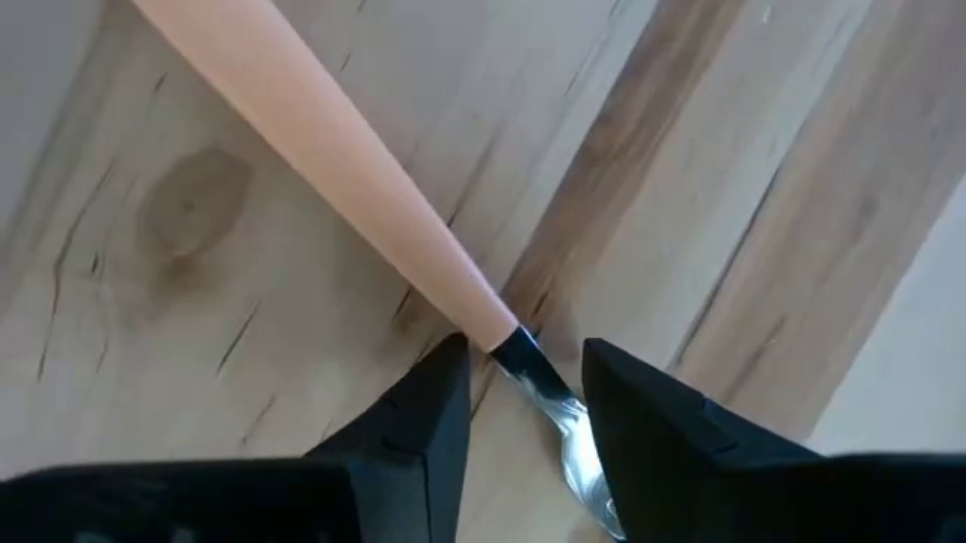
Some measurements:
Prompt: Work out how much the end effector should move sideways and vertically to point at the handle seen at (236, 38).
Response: left 0.054 metres, then up 0.064 metres

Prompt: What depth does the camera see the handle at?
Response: 0.082 metres

